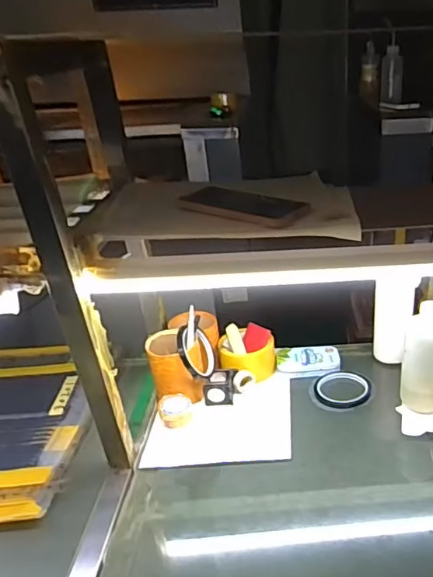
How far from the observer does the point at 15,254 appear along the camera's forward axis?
605 mm

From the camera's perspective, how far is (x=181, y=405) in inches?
31.08

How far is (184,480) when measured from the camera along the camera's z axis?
68.0 cm

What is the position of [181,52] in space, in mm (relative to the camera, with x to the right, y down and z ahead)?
(-115, -977, 2395)

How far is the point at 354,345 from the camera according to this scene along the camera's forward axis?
91.6 centimetres

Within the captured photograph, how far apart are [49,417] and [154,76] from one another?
6.538 ft

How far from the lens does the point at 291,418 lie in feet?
2.480

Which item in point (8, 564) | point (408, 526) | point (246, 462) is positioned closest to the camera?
point (408, 526)

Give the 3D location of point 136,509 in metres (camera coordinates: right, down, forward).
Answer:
(-0.100, 0.289, 0.643)

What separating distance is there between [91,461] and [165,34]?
2080 millimetres

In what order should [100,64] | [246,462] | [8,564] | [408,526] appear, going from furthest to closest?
[100,64], [246,462], [8,564], [408,526]

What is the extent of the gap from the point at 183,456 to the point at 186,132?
119.0 centimetres

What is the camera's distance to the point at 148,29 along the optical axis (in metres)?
2.382

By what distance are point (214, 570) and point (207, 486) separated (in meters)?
0.140

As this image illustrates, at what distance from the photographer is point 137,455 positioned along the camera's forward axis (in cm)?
72.8

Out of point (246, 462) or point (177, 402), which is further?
point (177, 402)

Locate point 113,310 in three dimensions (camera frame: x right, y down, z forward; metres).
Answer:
(-0.182, 0.053, 0.993)

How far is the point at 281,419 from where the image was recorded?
0.756 meters

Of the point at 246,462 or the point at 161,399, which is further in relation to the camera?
the point at 161,399

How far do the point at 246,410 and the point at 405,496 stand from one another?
11.47 inches

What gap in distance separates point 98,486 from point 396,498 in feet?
1.298

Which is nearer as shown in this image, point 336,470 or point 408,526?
point 408,526

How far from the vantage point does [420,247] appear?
0.609 m
